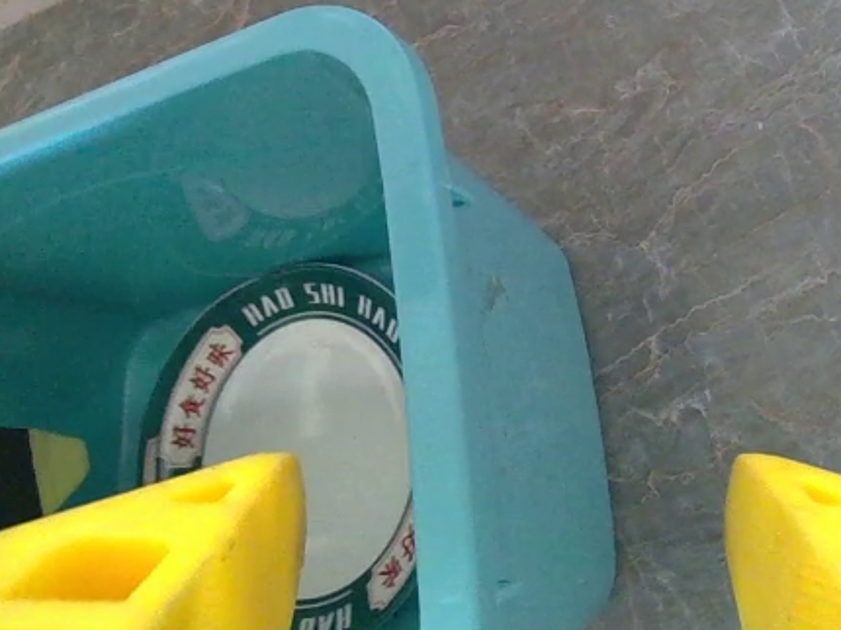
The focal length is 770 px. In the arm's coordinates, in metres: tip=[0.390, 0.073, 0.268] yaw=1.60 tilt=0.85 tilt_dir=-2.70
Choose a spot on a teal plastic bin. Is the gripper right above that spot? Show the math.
Teal plastic bin: pixel (57, 249)
Where the gripper would land: (773, 459)
Gap right in the picture ≈ -0.283 m
Gap up in the picture ≈ 0.088 m
Picture right, in the arm's axes = (cos(yaw), sin(yaw)) = (cos(1.60), sin(1.60)) = (-0.029, 1.000)
Picture up, in the arm's axes = (-sin(yaw), cos(yaw)) = (-1.000, -0.029)
Move = gap right × picture right + gap up × picture up = -0.283 × (-0.029, 1.000) + 0.088 × (-1.000, -0.029) = (-0.080, -0.286) m
Target = tip + move = (0.390, 0.073) + (-0.080, -0.286) = (0.310, -0.213) m
Length of the move = √((-0.080)² + (-0.286)²) = 0.297 m
Lined up (within 0.02 m)? 0.297 ≥ 0.02, so no
